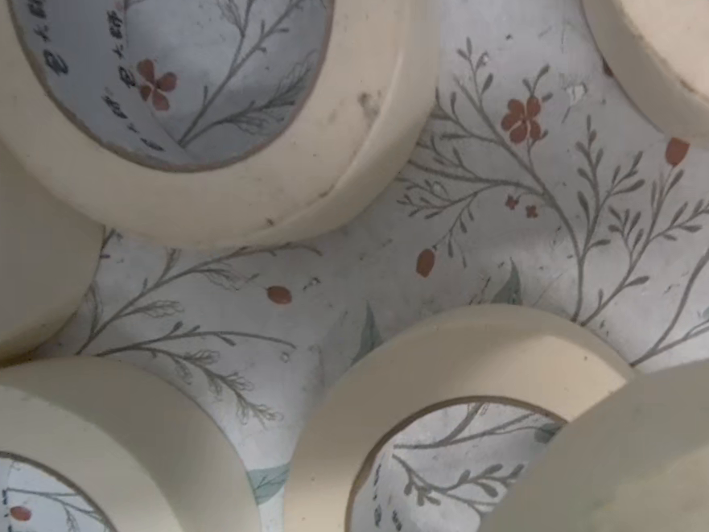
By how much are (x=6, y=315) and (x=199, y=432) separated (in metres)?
0.059

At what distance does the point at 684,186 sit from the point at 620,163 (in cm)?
2.0

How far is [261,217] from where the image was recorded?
5.92 inches

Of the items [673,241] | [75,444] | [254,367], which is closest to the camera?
[673,241]

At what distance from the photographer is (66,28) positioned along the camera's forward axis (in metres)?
0.180

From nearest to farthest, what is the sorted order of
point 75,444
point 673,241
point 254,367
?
point 673,241
point 75,444
point 254,367

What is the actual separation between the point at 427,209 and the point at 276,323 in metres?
0.062

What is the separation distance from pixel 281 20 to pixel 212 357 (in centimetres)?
10.1

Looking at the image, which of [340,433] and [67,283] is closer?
[340,433]

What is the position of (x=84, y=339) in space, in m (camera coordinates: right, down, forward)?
(-0.086, 0.025, 0.216)

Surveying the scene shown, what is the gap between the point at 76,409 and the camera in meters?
0.176

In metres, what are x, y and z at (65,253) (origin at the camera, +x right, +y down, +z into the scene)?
(-0.082, -0.001, 0.197)

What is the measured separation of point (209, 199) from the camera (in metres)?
0.155

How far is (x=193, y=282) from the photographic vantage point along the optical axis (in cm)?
20.0

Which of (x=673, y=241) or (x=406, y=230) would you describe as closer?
(x=673, y=241)

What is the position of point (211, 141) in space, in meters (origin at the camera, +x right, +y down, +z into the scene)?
(-0.040, -0.034, 0.194)

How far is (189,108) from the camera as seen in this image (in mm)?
195

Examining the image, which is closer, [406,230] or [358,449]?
[358,449]

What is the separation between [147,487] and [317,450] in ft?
0.167

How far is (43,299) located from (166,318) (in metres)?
0.032

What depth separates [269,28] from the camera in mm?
185

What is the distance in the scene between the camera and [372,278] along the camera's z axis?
0.589 ft

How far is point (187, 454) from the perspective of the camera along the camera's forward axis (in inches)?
7.23
